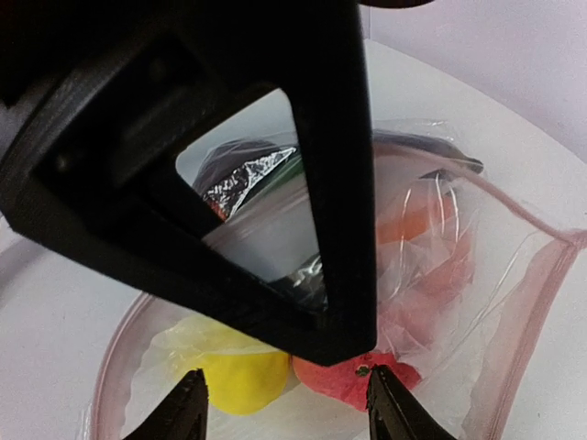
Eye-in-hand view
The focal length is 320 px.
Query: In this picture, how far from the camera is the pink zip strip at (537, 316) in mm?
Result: 182 mm
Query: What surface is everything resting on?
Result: It is resting on a plain white surface, like a tabletop.
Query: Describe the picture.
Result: A black gripper is held over an open clear plastic bag with a pinkish edge, which has yellow and red items inside and lies on a white surface with some dark items at its far side.
